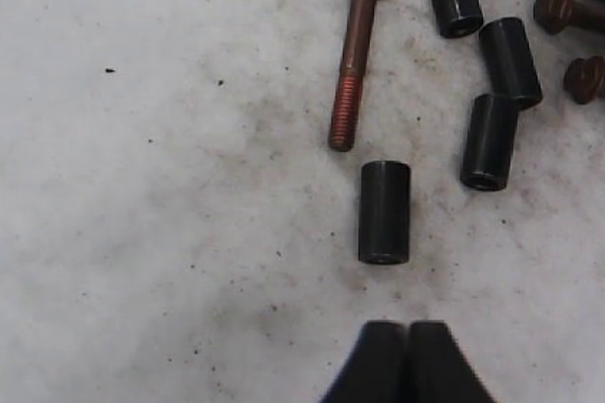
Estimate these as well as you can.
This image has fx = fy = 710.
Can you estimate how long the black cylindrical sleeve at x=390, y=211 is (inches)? Roughly 1.4 in.
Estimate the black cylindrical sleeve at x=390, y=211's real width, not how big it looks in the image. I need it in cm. Roughly 1.7 cm.
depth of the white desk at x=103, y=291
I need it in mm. Roughly 219 mm.
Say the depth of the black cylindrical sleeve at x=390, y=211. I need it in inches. Roughly 9.4 in.
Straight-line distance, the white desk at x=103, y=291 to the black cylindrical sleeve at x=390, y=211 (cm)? Roughly 9.3 cm.
